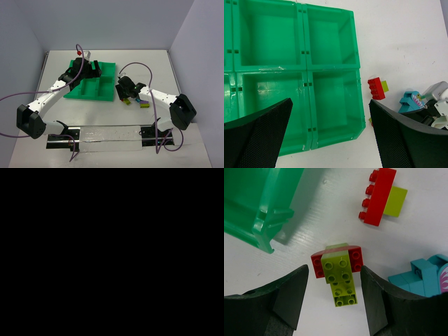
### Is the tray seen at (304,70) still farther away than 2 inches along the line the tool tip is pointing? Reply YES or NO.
YES

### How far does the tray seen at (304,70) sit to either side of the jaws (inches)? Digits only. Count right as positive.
-2.2

